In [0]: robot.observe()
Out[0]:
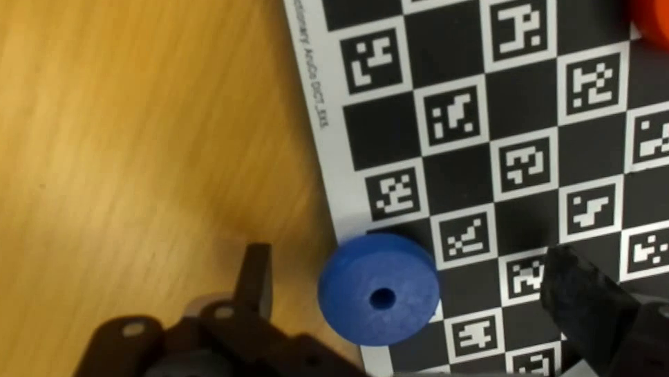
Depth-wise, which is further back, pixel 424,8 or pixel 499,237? pixel 499,237
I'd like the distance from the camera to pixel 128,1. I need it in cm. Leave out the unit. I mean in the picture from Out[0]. 12.8
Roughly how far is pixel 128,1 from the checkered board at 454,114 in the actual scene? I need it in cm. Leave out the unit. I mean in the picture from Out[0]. 9.2
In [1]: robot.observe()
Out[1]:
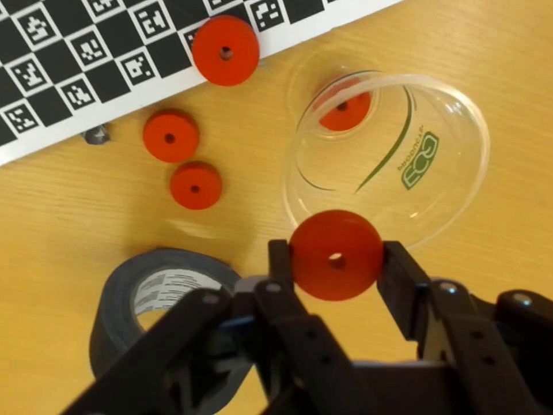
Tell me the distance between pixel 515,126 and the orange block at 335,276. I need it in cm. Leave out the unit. 22.3
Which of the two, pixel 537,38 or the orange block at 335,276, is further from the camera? pixel 537,38
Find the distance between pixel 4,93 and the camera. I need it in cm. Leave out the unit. 24.3
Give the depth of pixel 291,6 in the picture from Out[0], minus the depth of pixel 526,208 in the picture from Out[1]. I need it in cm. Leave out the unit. -22.6
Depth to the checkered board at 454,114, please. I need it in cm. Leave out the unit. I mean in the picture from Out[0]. 14.5
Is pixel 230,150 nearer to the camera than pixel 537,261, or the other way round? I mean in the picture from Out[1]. pixel 230,150
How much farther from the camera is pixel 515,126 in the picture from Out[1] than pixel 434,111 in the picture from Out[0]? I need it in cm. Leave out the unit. 16.6
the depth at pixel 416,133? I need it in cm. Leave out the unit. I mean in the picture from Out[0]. 14.6
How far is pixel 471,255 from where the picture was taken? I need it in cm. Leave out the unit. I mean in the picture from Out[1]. 38.0
